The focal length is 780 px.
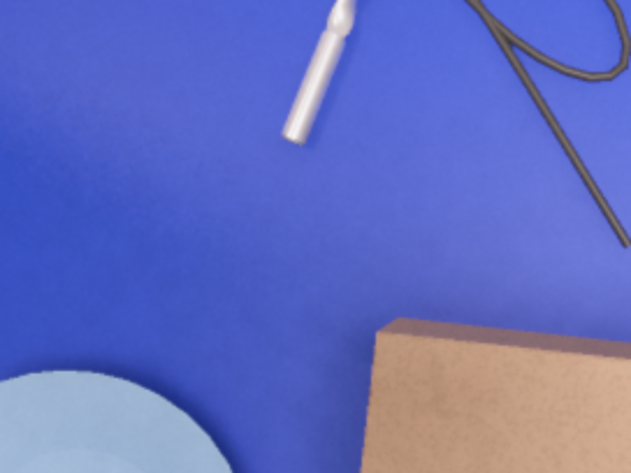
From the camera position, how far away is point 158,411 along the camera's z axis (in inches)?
12.49

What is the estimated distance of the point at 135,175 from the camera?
340 mm

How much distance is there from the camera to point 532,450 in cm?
22.0

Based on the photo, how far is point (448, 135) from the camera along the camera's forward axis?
1.040 ft

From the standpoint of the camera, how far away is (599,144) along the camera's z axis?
0.305 m

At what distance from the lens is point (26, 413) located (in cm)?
32.9

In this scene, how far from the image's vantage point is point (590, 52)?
30.8cm

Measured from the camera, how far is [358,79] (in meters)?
0.325
